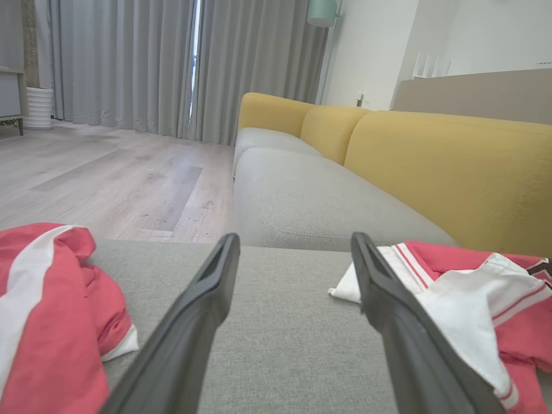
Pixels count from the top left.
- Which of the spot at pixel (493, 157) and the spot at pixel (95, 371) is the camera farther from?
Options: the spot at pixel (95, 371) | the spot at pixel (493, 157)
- the spot at pixel (493, 157)
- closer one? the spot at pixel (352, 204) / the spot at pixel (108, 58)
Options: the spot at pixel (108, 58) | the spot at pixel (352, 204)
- the spot at pixel (352, 204)
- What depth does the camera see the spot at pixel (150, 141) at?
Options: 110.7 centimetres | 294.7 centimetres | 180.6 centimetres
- 294.7 centimetres
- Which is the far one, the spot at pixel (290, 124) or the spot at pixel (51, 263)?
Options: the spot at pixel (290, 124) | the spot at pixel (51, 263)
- the spot at pixel (290, 124)
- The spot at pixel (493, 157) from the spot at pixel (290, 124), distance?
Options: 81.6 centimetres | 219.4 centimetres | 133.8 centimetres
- 219.4 centimetres
